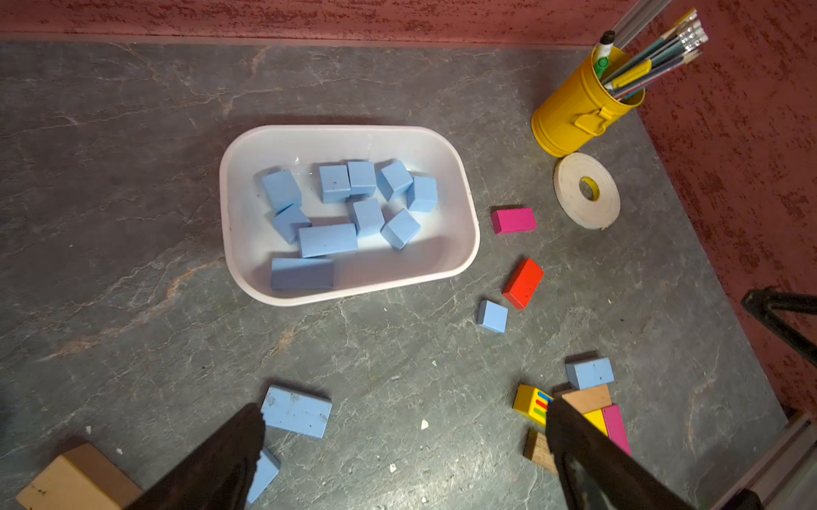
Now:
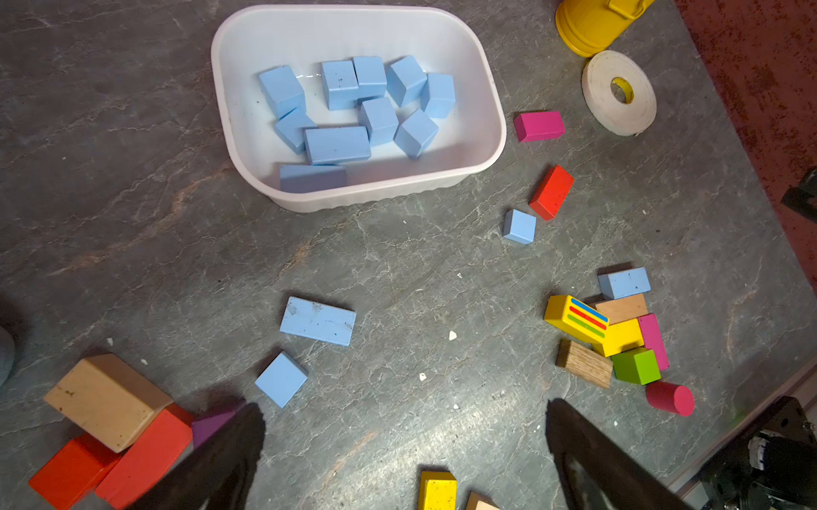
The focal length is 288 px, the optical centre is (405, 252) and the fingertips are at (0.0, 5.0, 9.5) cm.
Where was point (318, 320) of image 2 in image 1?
[294, 412]
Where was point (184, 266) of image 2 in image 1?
[171, 352]
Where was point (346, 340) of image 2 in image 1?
[320, 431]
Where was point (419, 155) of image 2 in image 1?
[402, 248]
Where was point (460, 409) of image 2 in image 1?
[428, 502]
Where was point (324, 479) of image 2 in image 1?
out of view
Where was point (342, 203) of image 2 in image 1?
[326, 299]
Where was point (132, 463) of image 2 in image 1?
out of view
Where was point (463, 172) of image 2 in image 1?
[440, 277]
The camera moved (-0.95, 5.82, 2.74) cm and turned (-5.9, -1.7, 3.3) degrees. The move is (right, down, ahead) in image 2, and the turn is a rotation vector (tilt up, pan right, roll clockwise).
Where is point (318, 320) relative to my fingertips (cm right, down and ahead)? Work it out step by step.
Same point in image 1: (294, 412)
Lens distortion: small, but non-square pixels can throw off triangulation
Depth by eye ≈ 25.2 cm
Right of the camera ≈ -7.6 cm
Down from the camera ≈ 5.6 cm
From the fingertips = (right, down, depth) - fingertips = (-7.6, 5.6, 25.2) - (0.0, 5.0, 9.5) = (-7.6, 0.6, 15.7) cm
Is that point where the fingertips would close? no
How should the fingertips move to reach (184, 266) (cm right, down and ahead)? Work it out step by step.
Same point in image 1: (171, 352)
Lens distortion: small, but non-square pixels can throw off triangulation
Depth by eye ≈ 24.7 cm
Right of the camera = (x - centre x) · depth / focal length = (184 - 405) · 24.7 / 288 = -19.0 cm
Down from the camera = (y - centre y) · depth / focal length = (266 - 252) · 24.7 / 288 = 1.2 cm
From the fingertips = (right, down, depth) - fingertips = (-19.0, 1.2, 24.7) - (0.0, 5.0, 9.5) = (-19.0, -3.8, 15.2) cm
Is that point where the fingertips would close? no
